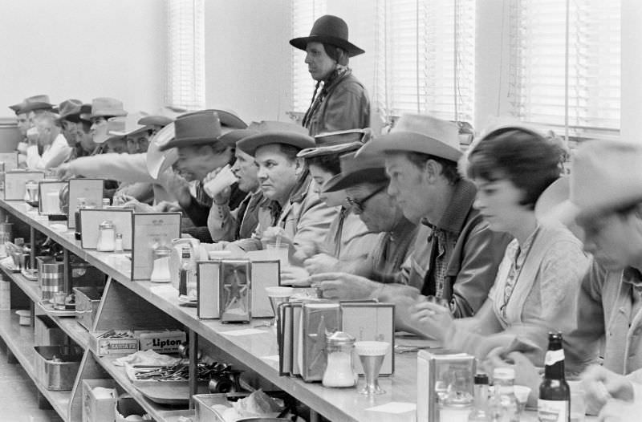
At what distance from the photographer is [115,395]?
7829 mm

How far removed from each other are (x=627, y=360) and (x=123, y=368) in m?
3.68

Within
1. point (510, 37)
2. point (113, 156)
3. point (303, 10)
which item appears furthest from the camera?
point (303, 10)

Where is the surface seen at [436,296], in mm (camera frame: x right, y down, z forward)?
(360, 267, 5857)

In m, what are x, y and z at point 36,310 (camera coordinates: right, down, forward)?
(-1.77, 0.62, 11.70)

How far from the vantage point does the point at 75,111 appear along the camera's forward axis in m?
18.0

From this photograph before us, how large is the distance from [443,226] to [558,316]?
46.0 inches

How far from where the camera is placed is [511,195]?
15.8ft

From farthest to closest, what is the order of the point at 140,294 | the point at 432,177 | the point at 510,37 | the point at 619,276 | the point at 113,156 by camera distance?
1. the point at 113,156
2. the point at 510,37
3. the point at 140,294
4. the point at 432,177
5. the point at 619,276

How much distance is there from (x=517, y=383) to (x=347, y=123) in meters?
7.29

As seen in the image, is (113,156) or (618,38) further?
(113,156)

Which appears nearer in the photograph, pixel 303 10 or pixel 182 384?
pixel 182 384

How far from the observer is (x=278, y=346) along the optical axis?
4.65m

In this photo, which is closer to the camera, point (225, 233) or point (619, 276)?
point (619, 276)

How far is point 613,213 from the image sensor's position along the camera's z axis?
388cm

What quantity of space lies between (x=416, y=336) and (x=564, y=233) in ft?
2.47

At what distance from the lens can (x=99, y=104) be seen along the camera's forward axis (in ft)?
58.2

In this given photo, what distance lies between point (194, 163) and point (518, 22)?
2.16 meters

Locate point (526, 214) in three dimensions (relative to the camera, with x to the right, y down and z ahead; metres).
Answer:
(0.53, 0.01, 4.82)

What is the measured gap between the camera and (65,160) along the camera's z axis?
58.1 ft

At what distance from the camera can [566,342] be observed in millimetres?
4677

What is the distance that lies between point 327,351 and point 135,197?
8.37 m

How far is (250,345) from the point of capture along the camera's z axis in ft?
17.3
